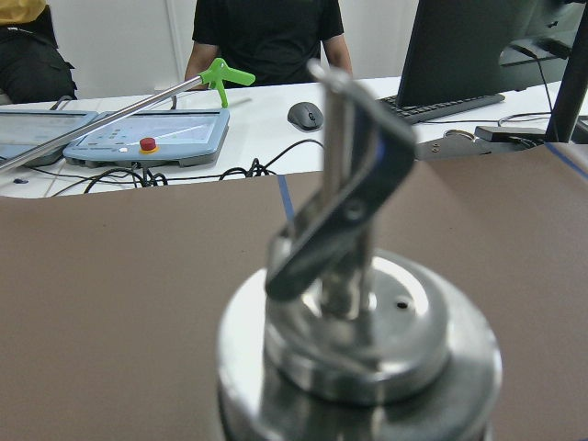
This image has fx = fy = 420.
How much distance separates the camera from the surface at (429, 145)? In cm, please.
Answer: Approximately 72.3 centimeters.
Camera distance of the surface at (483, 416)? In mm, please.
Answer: Approximately 141 millimeters.
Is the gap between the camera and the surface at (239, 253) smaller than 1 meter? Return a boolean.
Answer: True
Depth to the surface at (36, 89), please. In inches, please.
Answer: Approximately 45.9 inches.
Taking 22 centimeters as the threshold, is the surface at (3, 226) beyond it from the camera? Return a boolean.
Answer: True
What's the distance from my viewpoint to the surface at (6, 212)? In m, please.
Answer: Approximately 0.512 meters.
